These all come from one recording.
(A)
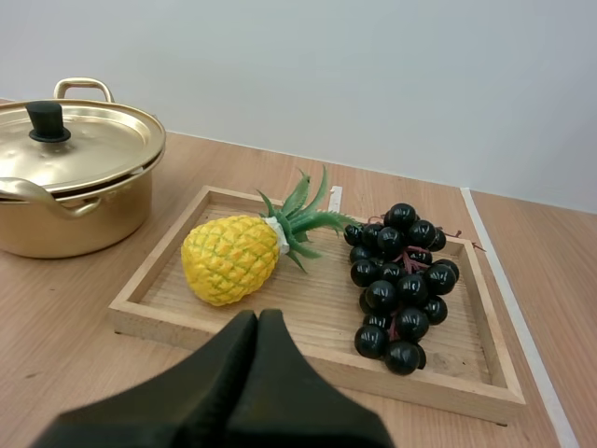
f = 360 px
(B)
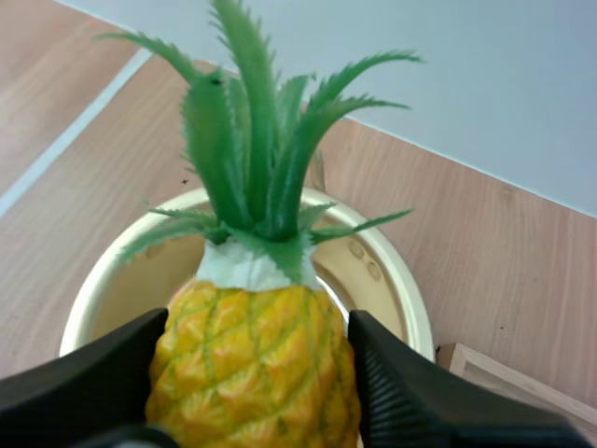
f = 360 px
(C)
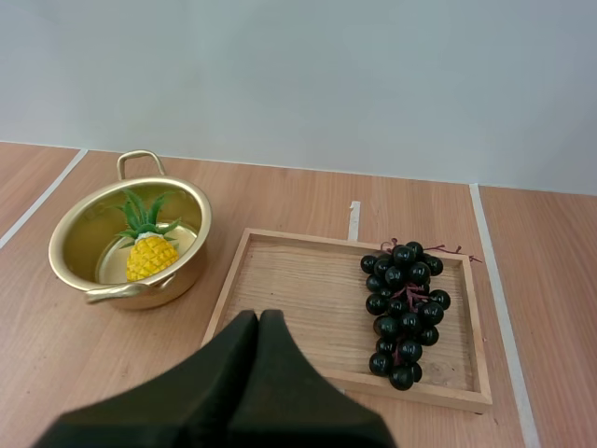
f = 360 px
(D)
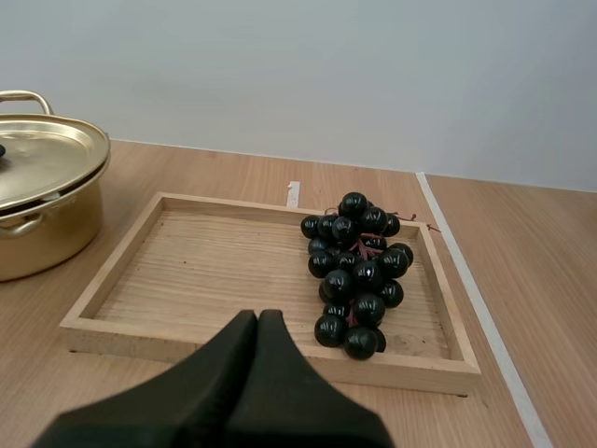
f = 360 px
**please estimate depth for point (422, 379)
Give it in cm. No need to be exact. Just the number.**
23

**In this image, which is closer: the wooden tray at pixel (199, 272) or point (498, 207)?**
wooden tray at pixel (199, 272)

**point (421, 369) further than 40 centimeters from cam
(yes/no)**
No

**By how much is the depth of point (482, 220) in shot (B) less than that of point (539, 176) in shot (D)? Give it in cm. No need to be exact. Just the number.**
21

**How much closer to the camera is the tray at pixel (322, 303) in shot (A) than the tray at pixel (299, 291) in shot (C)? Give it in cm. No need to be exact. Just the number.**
12

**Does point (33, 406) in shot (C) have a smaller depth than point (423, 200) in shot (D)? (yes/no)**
Yes

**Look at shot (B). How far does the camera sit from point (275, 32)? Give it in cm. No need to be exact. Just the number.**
27

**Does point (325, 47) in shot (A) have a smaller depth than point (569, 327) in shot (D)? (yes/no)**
No

